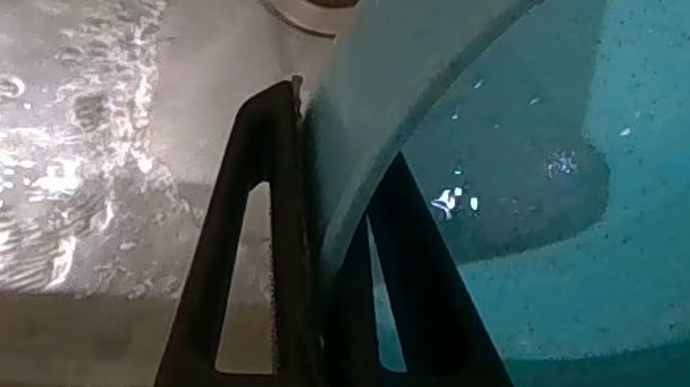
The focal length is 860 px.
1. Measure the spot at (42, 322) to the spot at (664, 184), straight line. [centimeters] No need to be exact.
34 centimeters
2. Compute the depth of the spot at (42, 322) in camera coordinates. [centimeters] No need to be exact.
42 centimeters
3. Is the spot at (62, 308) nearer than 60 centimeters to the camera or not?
yep
